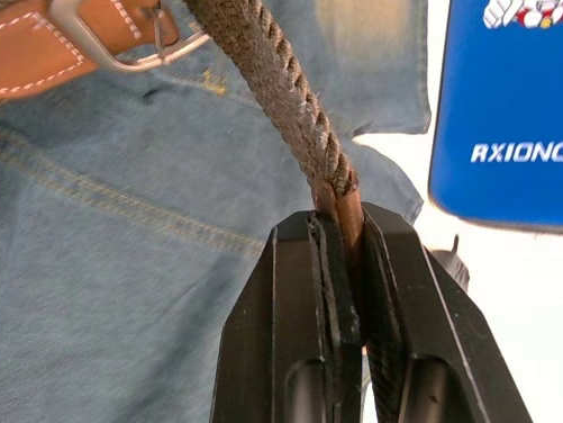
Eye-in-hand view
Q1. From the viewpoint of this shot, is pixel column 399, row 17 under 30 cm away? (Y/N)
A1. N.

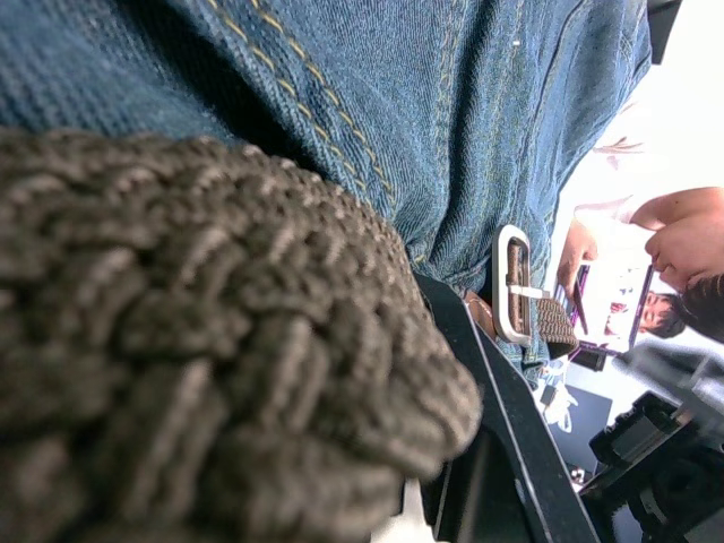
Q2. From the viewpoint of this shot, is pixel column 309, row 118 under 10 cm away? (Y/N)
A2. Y.

